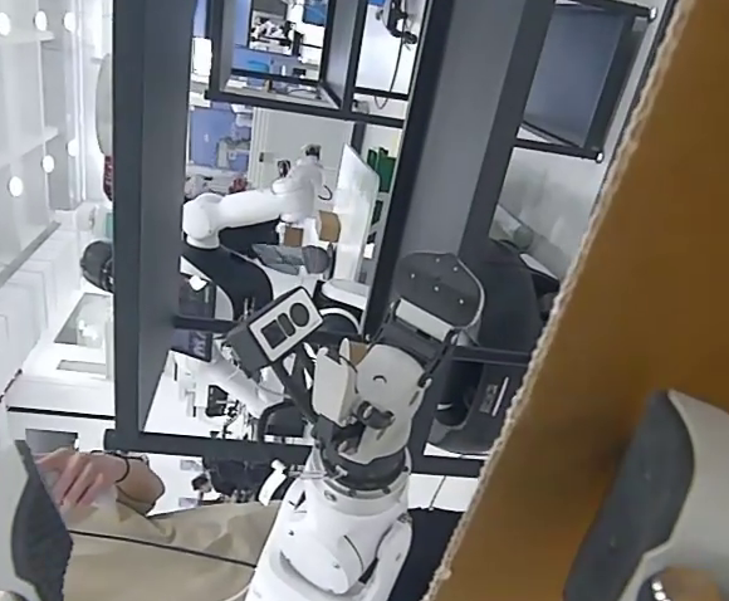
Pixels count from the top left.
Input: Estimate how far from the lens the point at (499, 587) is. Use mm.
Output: 139 millimeters.
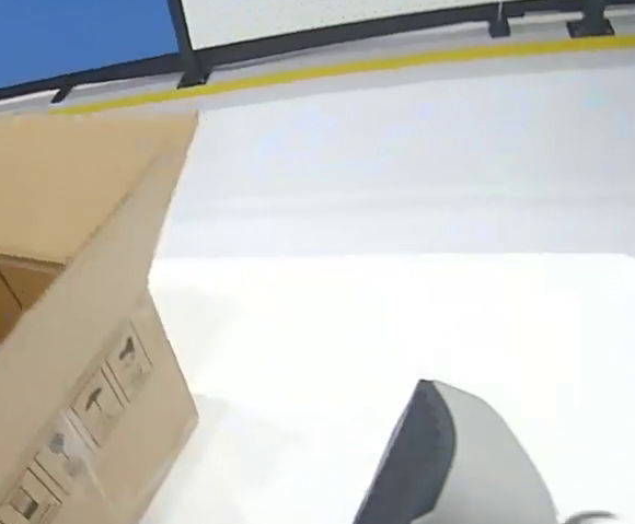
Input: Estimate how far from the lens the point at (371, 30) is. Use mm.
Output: 2402 millimeters.
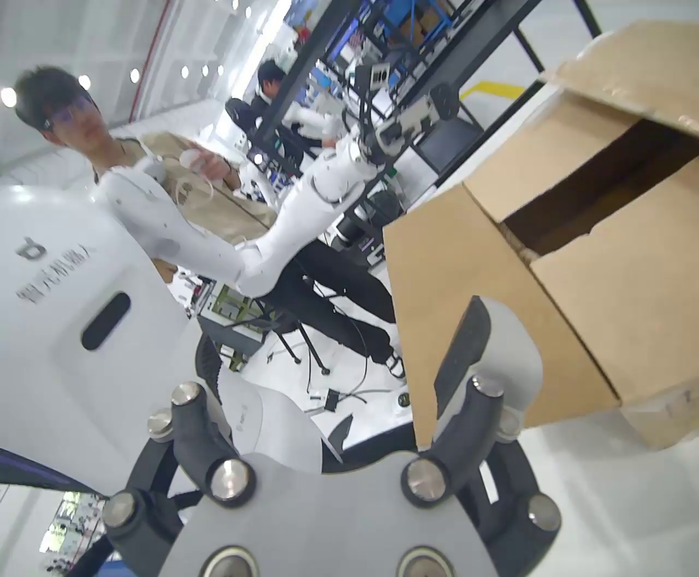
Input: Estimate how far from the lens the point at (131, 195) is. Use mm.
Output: 388 millimeters.
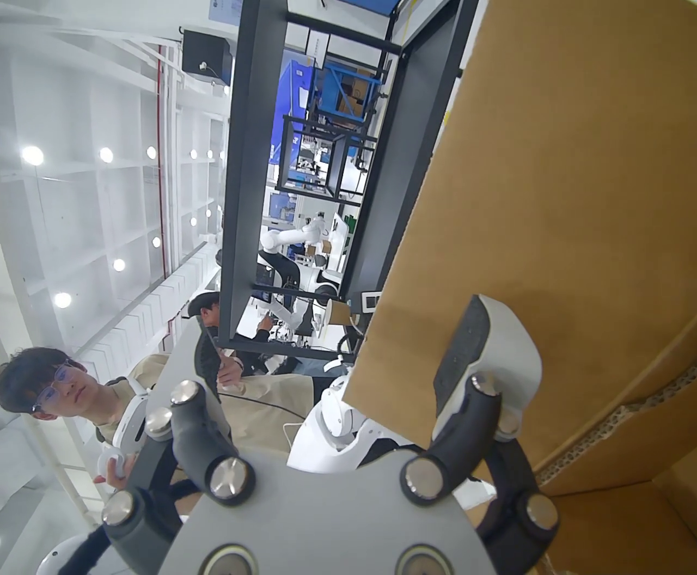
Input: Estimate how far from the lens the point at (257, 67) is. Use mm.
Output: 435 millimeters.
